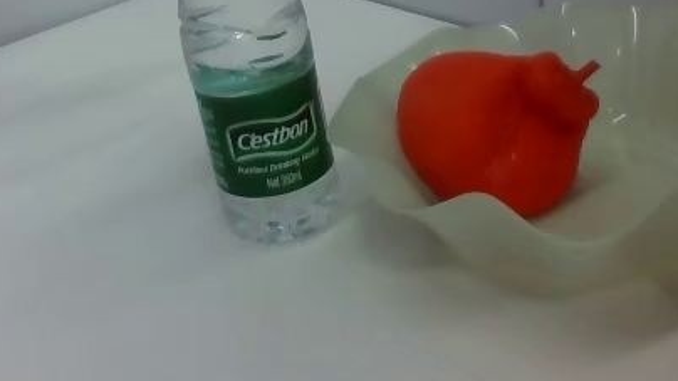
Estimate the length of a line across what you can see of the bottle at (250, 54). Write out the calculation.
Actual size ≈ 5.6 cm
Endpoints: (189, 67), (309, 42)
Size in the image = sqrt((309 - 189)^2 + (67 - 42)^2) = 123 px
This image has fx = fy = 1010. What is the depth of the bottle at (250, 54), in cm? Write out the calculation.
Depth = focal length * actual size / size in the image = 1010 * 5.6 / 123 = 46.0 cm
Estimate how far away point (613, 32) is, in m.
0.524
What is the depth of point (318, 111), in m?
0.477
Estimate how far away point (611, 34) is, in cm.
52.4
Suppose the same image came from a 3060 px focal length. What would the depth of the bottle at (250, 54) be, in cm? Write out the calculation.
Depth = focal length * actual size / size in the image = 3060 * 5.6 / 123 = 139.3 cm
